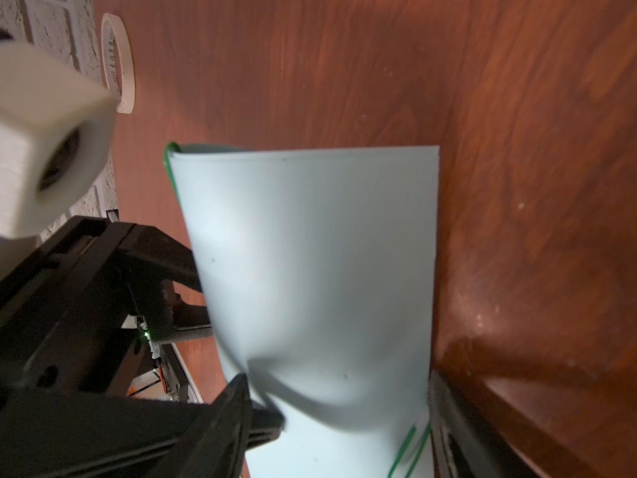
Does the green paperclip located at (x=404, y=447) appear on the left or right relative to the tool tip? Tell me briefly.
Answer: The answer is right.
the 3d offset from hand to the tape roll located at (x=119, y=42) in hand frame
Tell me briefly.
Answer: 219 mm left, 128 mm up and 248 mm forward, relative to the hand.
From the gripper's perspective, how far above or below its aim is the green paperclip located at (x=404, y=447)? Tell me briefly.
Answer: About 31 mm down.
